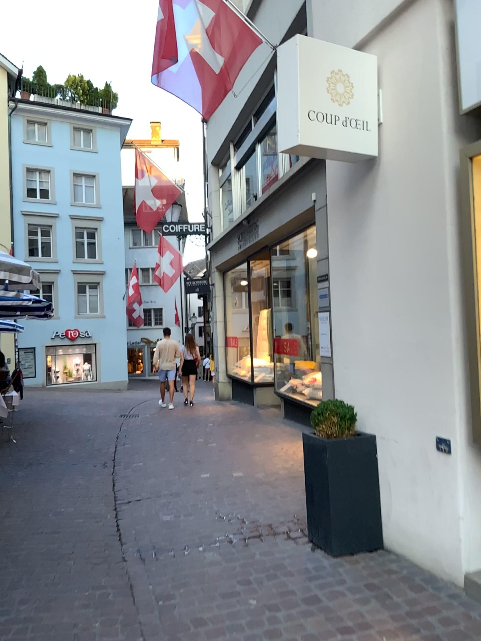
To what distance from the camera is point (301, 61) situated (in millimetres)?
3101

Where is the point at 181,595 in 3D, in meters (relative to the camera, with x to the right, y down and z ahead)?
(-0.31, 1.47, 3.00)

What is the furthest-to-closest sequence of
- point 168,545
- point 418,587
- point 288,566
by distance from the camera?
1. point 168,545
2. point 288,566
3. point 418,587

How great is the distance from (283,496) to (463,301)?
2444mm

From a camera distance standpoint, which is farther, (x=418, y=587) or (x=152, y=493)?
(x=152, y=493)

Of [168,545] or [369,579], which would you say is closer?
[369,579]

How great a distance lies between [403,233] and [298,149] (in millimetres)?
764

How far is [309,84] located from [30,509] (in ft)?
12.3

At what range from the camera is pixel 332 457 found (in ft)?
11.2

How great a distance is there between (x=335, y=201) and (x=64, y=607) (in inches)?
116

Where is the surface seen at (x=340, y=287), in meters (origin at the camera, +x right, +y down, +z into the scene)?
(0.69, -0.23, 3.85)

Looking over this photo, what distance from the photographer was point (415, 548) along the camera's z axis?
3.18 m

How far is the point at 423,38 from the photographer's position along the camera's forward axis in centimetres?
295

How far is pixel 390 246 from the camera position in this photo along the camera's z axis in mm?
3310

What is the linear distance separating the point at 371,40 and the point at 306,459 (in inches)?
104

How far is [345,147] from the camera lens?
127 inches

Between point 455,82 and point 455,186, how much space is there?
20.8 inches

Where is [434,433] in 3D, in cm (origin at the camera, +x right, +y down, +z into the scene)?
(103, 60, 298)

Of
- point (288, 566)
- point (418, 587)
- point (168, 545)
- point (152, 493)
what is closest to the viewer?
point (418, 587)

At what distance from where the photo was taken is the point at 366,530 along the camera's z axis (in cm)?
347

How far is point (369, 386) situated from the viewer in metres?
3.58

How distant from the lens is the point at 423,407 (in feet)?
10.0
